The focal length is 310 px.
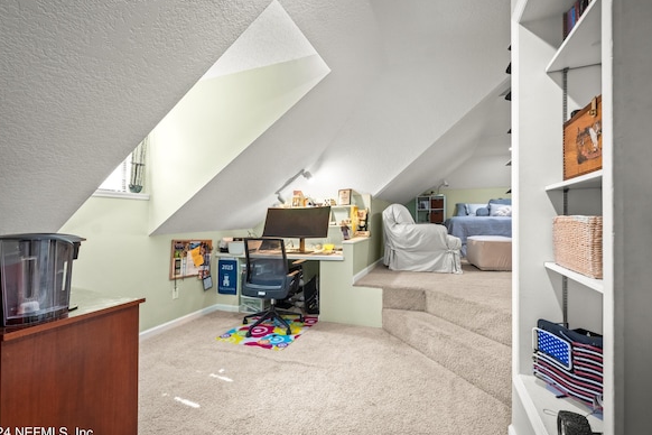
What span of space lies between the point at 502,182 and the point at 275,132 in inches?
278

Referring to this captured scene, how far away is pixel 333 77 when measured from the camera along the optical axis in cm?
244

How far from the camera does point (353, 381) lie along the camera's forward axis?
2.14m

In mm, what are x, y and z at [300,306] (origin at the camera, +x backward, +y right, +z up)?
(-3919, -318, -1125)

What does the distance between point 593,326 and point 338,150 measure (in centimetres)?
288

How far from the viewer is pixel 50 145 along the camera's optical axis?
1.45 metres

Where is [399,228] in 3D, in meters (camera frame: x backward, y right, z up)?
(-4.28, 1.02, -0.15)

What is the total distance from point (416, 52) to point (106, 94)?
2.23 m

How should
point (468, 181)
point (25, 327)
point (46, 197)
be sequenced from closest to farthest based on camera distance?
point (25, 327)
point (46, 197)
point (468, 181)

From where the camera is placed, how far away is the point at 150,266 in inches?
115

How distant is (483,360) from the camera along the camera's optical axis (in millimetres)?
2089

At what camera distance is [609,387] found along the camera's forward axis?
0.75 meters

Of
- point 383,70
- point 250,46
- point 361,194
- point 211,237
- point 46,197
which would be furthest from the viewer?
point 361,194

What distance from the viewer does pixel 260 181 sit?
126 inches

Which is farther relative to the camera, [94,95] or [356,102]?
[356,102]

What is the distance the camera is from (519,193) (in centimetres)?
141

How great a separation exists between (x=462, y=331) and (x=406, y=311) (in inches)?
26.0

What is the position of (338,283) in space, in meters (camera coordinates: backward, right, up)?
(-3.33, 0.14, -0.70)

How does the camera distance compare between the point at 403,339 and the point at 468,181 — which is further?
the point at 468,181

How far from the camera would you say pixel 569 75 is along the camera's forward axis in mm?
1380

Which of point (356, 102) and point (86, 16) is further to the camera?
point (356, 102)

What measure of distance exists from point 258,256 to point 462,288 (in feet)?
6.68

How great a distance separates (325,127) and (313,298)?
7.00 feet
